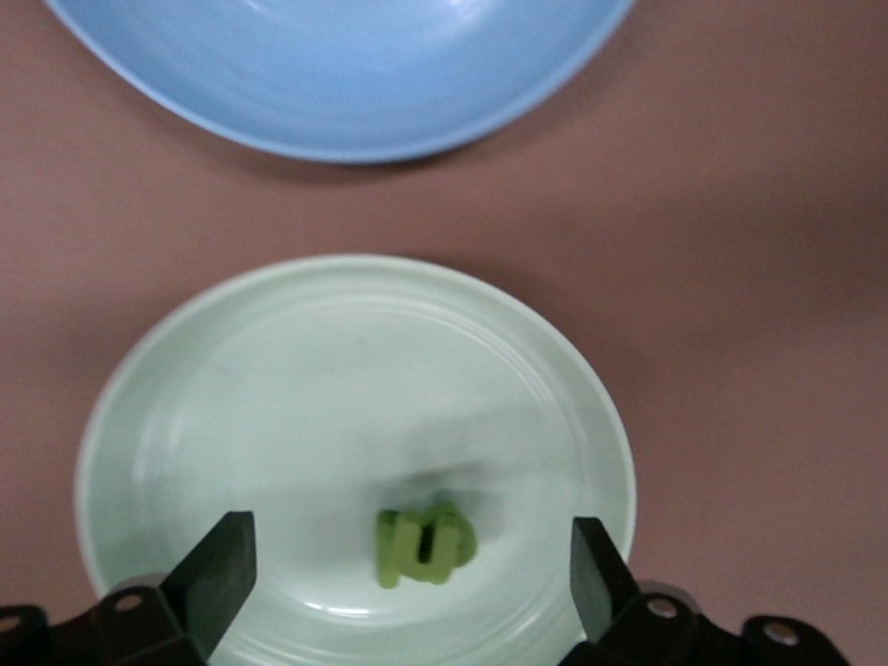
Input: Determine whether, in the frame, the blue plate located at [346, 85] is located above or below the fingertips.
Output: Above
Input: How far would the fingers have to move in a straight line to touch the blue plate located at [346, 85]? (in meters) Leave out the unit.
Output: 0.142
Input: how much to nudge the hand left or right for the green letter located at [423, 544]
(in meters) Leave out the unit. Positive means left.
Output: -0.001
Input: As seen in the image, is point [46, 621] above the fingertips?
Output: No
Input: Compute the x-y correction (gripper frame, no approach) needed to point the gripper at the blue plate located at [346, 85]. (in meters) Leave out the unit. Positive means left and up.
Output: [0.021, 0.140]
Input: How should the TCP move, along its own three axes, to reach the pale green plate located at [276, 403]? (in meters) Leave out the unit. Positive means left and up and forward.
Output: [0.053, 0.035, 0.038]
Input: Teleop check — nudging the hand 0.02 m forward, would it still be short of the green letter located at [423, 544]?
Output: Yes
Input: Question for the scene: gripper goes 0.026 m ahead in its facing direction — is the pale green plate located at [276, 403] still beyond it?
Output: Yes
